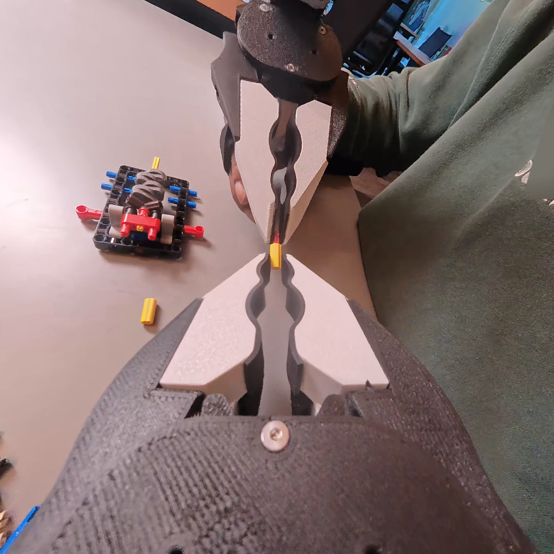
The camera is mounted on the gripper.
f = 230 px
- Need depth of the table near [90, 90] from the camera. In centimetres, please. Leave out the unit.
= 24.6
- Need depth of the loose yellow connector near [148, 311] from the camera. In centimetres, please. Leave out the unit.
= 15.1
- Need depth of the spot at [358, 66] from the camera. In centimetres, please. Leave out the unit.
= 282.0
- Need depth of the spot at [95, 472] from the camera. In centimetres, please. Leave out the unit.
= 4.8
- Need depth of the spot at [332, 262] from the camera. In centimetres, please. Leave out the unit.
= 25.7
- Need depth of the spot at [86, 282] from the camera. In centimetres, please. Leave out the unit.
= 15.2
